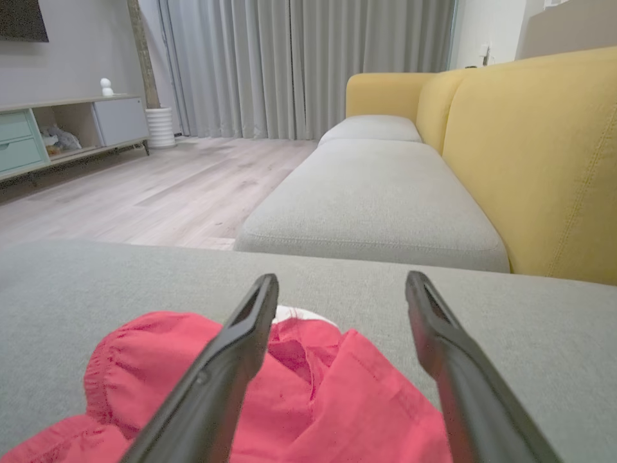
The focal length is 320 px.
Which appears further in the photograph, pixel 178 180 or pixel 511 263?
pixel 178 180

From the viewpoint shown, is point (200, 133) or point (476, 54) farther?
point (200, 133)

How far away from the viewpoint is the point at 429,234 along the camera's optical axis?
0.59m

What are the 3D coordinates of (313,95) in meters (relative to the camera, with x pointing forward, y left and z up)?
(3.592, -0.066, 1.476)

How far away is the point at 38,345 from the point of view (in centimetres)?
30.9

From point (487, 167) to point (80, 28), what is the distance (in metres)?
3.27

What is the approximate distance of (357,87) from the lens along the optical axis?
2.84 meters

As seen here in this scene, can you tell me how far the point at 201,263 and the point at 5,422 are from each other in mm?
254

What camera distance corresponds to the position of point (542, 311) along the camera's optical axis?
32.5cm

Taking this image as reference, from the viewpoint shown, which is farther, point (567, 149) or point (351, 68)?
point (351, 68)

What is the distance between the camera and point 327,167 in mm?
986

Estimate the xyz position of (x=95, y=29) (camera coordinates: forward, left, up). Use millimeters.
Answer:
(2834, 1758, 1665)

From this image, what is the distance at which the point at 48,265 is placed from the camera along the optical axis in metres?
0.47

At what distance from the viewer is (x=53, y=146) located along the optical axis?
2.35 m

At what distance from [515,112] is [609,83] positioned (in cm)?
27.1

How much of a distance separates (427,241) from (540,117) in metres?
0.32

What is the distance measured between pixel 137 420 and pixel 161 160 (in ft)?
9.72

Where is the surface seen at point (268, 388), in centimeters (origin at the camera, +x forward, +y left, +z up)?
(20.7, 2.7, -10.5)

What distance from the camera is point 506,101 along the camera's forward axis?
0.75 metres

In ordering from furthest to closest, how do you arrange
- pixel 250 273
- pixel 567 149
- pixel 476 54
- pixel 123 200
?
pixel 476 54 > pixel 123 200 > pixel 567 149 > pixel 250 273

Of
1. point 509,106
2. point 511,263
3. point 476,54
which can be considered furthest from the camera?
point 476,54

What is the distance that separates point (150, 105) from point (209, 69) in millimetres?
827

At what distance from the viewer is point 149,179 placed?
231.1 centimetres
